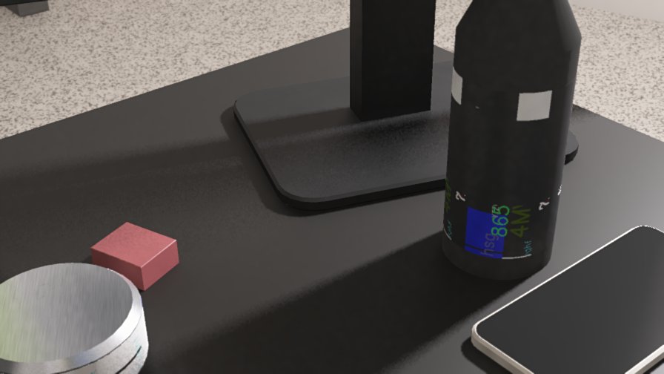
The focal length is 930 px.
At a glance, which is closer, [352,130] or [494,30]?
[494,30]

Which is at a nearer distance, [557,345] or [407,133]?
[557,345]

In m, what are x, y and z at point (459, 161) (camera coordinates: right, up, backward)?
(0.070, 0.014, -0.509)

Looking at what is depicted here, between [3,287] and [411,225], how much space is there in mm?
244

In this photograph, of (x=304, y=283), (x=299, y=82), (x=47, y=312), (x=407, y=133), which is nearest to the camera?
(x=47, y=312)

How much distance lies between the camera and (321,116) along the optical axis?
2.244ft

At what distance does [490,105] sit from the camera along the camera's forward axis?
47.7 cm

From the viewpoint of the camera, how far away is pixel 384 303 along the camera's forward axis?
1.682 feet

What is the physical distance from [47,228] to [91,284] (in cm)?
12.3

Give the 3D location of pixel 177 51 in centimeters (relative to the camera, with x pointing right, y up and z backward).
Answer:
(-45.4, 39.8, -272.3)

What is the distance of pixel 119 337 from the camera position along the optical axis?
0.44 m

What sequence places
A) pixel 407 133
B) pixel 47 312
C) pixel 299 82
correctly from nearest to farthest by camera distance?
pixel 47 312 → pixel 407 133 → pixel 299 82

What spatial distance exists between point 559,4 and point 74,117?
15.69 inches

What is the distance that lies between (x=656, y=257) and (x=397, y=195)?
16.5 centimetres

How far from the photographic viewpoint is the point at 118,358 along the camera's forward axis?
17.41 inches

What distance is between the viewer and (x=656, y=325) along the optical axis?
0.48 meters

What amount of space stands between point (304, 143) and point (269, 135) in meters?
0.03

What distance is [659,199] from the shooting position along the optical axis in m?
0.60

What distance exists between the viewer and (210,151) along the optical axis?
0.66 metres

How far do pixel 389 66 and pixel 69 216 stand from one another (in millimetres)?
243

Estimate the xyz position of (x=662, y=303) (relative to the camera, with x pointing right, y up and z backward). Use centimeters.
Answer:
(17.8, -6.2, -49.8)

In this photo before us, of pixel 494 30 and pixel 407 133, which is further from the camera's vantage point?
pixel 407 133

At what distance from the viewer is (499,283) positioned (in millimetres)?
528
